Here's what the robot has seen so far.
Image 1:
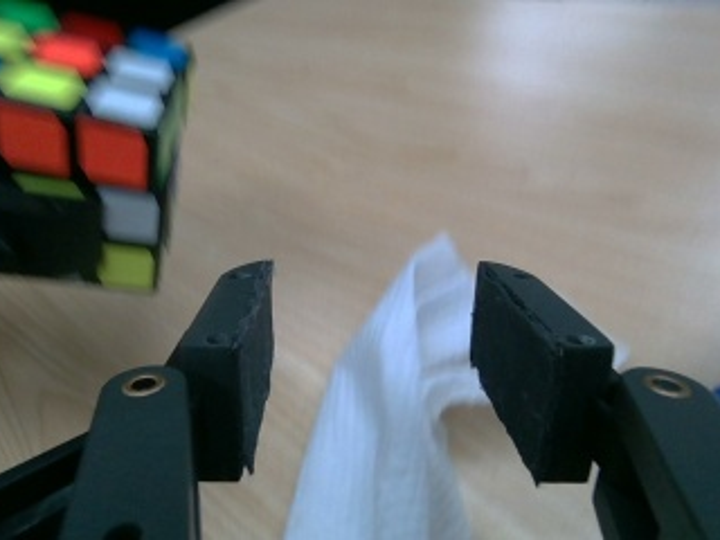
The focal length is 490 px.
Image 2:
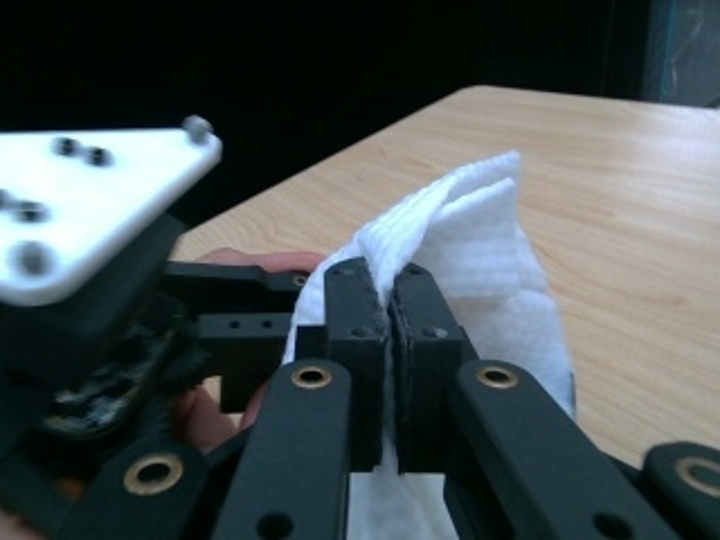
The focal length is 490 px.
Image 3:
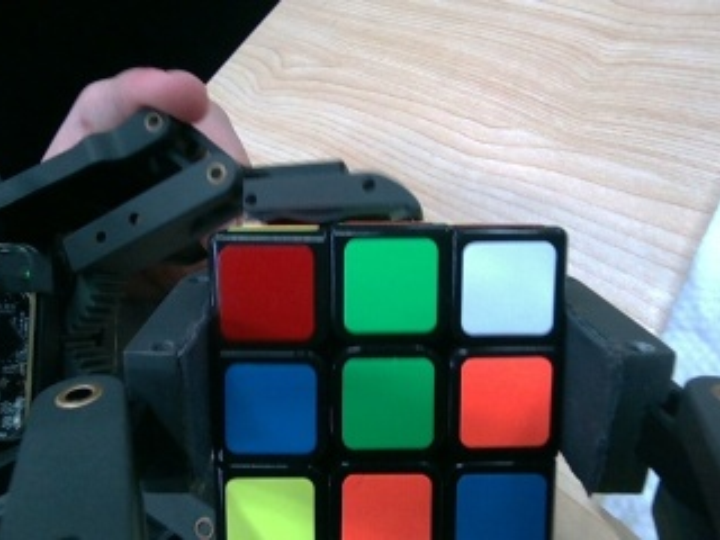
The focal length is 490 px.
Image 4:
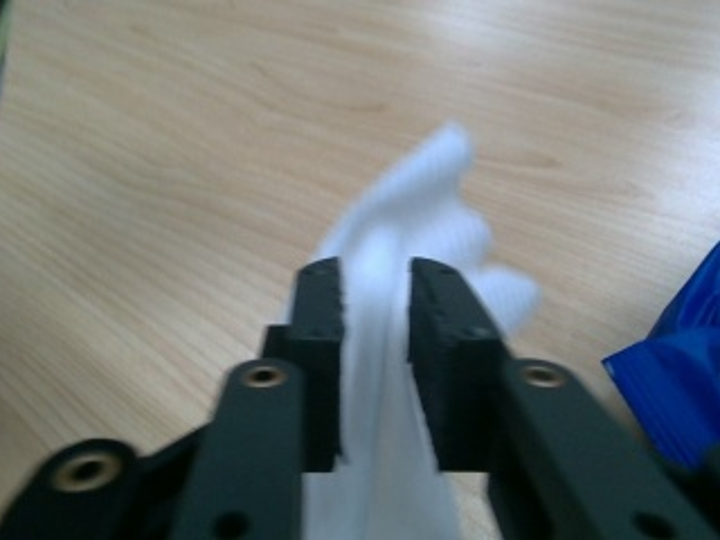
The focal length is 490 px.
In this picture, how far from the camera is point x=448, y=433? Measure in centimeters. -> 8 cm
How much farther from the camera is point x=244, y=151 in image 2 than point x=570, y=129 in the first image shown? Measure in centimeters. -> 69 cm
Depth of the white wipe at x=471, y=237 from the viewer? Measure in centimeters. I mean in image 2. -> 12 cm
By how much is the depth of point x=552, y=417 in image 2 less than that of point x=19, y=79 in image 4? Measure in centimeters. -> 24 cm
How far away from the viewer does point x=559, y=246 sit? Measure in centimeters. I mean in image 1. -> 21 cm
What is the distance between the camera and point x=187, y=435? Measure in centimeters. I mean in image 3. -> 7 cm
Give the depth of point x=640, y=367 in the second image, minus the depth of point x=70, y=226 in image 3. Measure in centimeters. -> 13 cm
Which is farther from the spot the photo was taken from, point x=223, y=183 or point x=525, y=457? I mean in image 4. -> point x=223, y=183
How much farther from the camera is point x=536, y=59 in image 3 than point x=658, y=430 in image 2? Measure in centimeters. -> 4 cm
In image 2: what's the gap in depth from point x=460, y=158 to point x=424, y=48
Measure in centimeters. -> 73 cm
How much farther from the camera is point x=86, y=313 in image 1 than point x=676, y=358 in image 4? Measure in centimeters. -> 10 cm
